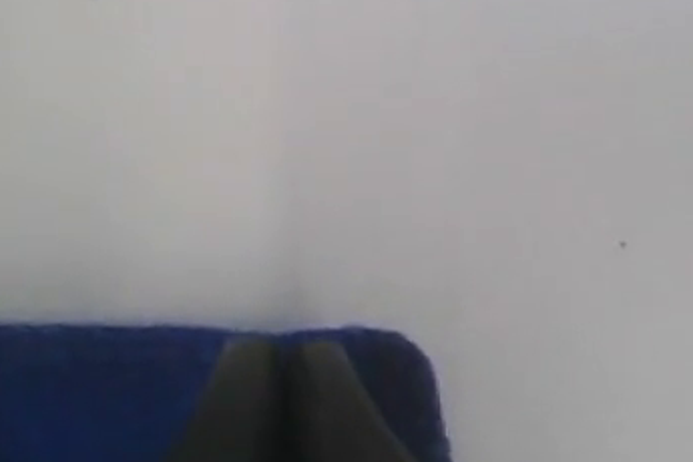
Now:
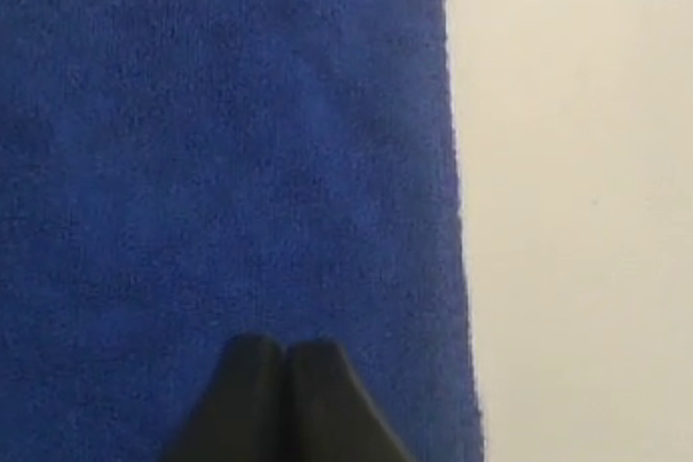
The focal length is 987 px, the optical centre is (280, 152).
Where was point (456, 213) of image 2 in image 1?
out of view
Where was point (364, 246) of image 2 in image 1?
out of view
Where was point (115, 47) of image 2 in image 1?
out of view
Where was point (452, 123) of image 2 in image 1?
out of view
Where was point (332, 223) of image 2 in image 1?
out of view
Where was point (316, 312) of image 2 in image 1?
out of view
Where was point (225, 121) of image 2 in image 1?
out of view
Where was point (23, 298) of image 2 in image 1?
out of view
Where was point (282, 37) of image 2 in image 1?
out of view
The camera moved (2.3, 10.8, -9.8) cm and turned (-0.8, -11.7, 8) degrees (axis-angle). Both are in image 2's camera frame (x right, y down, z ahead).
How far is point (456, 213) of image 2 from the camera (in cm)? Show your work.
Same point in image 1: out of view, so can't triangulate
Depth ≈ 22.5 cm
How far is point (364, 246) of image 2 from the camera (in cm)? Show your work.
Same point in image 1: out of view, so can't triangulate
Depth ≈ 21.9 cm
